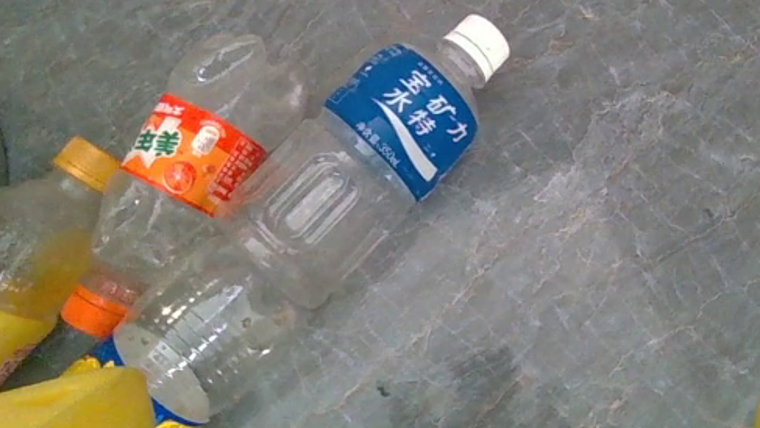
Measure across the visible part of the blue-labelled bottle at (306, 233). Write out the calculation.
Physical size ≈ 6.2 cm
Opposite edges: (248, 179), (348, 273)
Apparent size = √((348 - 248)² + (273 - 179)²) = 137 px
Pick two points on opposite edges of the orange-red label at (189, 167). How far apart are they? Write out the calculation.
Physical size ≈ 4.0 cm
Opposite edges: (174, 195), (217, 117)
Apparent size = √((217 - 174)² + (195 - 117)²) = 89 px
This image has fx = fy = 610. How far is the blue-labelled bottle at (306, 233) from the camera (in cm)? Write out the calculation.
Depth = focal length · physical size / apparent size = 610 · 6.2 / 137 = 27.6 cm
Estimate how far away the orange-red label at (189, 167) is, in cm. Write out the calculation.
Depth = focal length · physical size / apparent size = 610 · 4.0 / 89 = 27.4 cm
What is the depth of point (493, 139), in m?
0.331
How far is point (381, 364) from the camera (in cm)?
29.6
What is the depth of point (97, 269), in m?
0.278
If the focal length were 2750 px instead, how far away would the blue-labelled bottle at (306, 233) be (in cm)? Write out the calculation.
Depth = focal length · physical size / apparent size = 2750 · 6.2 / 137 = 124.5 cm
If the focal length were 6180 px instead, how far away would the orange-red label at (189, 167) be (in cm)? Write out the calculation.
Depth = focal length · physical size / apparent size = 6180 · 4.0 / 89 = 277.8 cm
